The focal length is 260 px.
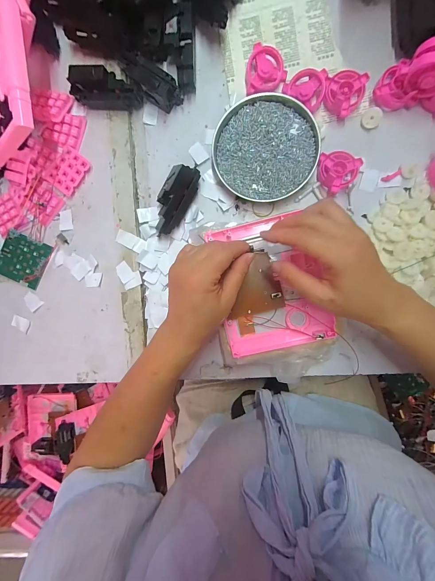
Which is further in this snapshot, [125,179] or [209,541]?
[125,179]

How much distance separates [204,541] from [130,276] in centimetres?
30.1

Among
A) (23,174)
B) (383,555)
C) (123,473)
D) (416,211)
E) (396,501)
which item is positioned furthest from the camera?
(23,174)

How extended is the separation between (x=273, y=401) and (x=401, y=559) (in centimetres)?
17.5

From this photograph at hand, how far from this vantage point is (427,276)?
13.04 inches

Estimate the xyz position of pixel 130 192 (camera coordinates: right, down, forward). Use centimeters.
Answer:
(-12.7, -14.3, 37.6)

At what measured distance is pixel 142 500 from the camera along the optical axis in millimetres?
253

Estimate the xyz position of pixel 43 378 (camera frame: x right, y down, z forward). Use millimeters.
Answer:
(-271, 137, 401)

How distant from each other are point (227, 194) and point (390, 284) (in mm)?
233

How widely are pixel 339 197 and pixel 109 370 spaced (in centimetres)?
40.9

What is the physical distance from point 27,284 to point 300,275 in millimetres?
398

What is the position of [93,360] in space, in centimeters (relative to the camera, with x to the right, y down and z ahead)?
(-18.8, 10.6, 39.1)

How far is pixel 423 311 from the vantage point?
241 mm

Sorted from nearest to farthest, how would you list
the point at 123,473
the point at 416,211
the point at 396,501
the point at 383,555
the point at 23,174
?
the point at 383,555 < the point at 396,501 < the point at 123,473 < the point at 416,211 < the point at 23,174

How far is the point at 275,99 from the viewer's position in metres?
0.34

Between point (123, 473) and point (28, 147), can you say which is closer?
point (123, 473)

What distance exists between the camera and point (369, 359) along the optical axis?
0.35 metres

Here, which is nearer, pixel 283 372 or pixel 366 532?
pixel 366 532

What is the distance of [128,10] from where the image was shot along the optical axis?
1.105 ft

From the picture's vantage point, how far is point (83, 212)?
387mm

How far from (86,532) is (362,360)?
35.4cm

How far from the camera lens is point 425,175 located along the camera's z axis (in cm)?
33.3

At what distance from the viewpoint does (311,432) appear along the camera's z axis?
0.958ft
